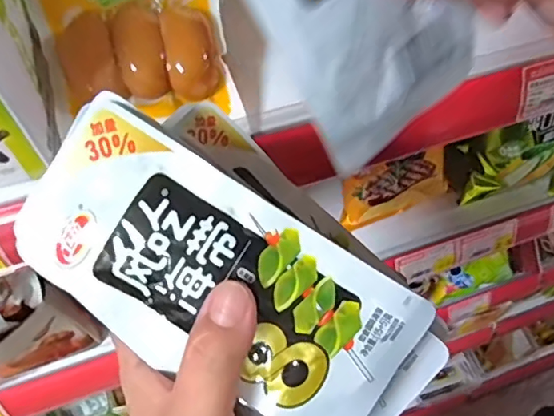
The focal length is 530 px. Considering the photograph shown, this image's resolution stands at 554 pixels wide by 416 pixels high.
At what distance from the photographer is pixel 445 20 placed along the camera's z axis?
18.4 centimetres

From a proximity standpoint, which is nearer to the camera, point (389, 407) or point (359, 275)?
point (359, 275)

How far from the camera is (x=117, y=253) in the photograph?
19.7 cm

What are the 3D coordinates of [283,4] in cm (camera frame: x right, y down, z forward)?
(0.2, -5.9, 15.6)

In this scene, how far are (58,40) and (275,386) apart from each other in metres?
0.243

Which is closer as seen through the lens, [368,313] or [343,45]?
[343,45]

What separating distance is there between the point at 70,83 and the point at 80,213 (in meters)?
0.152

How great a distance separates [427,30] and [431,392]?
3.644 ft

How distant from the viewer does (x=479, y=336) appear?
3.308 feet

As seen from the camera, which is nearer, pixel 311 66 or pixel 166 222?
pixel 311 66

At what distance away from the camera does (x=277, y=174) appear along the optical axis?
0.756 ft

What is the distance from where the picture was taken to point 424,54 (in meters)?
0.189

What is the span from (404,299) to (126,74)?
0.701 ft

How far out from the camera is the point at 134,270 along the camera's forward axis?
196mm

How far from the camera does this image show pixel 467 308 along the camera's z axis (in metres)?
0.777

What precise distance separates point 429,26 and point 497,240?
44.8cm

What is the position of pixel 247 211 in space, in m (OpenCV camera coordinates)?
(-0.010, 0.001, 0.196)

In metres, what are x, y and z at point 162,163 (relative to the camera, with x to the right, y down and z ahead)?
(-0.041, -0.016, 0.196)

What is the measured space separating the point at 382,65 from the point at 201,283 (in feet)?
0.331

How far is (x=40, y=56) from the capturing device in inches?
12.68

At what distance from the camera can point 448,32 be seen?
18.8 centimetres

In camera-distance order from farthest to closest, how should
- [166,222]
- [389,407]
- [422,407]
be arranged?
1. [422,407]
2. [389,407]
3. [166,222]

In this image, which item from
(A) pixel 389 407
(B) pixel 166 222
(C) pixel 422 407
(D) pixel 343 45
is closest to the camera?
(D) pixel 343 45
